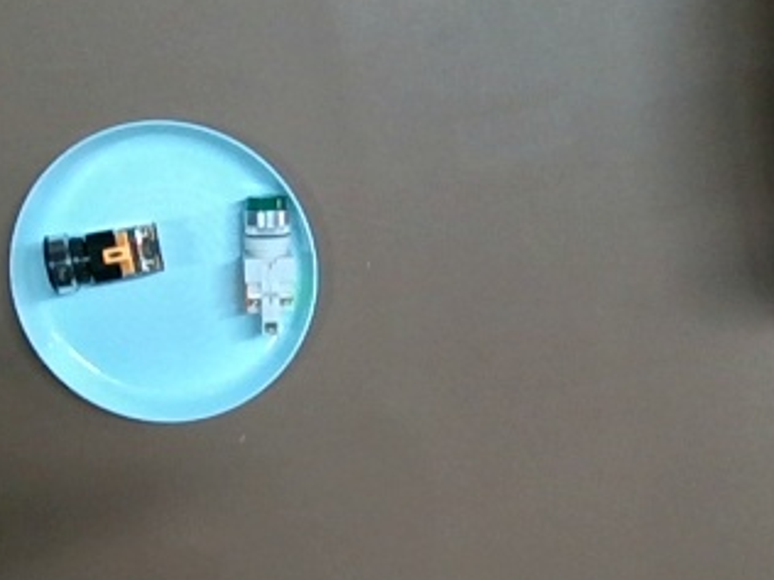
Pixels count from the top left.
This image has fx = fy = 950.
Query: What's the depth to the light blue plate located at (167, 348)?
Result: Looks like 60.3 centimeters.
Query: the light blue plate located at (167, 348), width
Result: About 18.6 centimeters, judging by the image.
